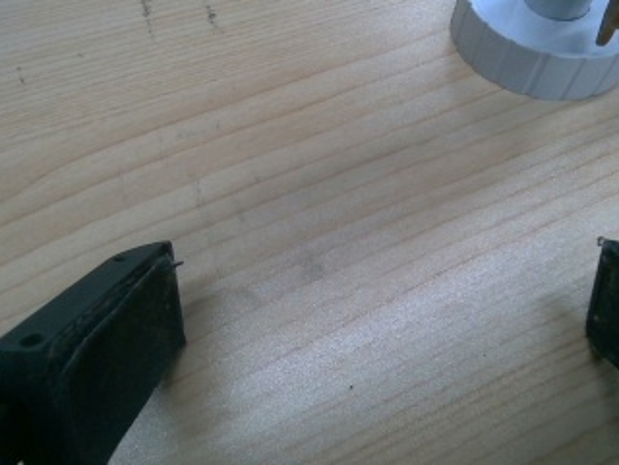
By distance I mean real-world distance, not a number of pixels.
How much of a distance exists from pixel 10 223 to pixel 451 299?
0.376 feet

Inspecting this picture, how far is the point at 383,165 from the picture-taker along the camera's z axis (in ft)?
0.378

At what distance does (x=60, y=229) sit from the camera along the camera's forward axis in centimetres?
11.3

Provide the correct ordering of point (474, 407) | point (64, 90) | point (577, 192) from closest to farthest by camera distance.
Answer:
point (474, 407) → point (577, 192) → point (64, 90)

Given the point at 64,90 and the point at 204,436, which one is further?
the point at 64,90

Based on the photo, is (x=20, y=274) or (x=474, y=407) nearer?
(x=474, y=407)

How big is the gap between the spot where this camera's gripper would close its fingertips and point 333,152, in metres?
0.033

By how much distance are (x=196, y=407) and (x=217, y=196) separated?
52 millimetres

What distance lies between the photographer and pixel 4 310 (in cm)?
10.4

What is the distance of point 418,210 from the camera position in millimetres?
108

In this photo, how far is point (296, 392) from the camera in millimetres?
91

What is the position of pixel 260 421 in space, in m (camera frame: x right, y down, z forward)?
(-0.010, 0.040, 0.089)

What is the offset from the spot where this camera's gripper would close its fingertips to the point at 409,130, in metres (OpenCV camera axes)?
(0.011, -0.037, 0.007)

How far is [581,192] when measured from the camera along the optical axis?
107 millimetres

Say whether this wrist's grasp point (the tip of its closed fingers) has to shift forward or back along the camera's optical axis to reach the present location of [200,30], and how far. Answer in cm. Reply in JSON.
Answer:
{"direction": "forward", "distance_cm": 3.2}

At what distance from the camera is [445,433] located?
8.5 centimetres

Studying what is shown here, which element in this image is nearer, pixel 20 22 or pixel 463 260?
pixel 463 260

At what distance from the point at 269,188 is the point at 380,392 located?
5.8 cm

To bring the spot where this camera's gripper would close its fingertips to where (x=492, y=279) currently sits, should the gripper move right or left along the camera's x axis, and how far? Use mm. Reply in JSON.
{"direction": "right", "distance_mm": 27}

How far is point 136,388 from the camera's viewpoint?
0.243 ft

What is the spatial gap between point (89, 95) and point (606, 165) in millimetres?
153

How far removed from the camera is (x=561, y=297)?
0.095 m

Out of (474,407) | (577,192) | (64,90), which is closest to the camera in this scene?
(474,407)

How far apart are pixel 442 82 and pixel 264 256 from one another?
0.253ft

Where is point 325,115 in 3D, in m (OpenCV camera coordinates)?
(0.005, -0.035, 0.124)

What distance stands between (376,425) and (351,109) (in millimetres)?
86

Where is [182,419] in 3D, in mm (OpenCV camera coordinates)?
(-27, 40, 91)
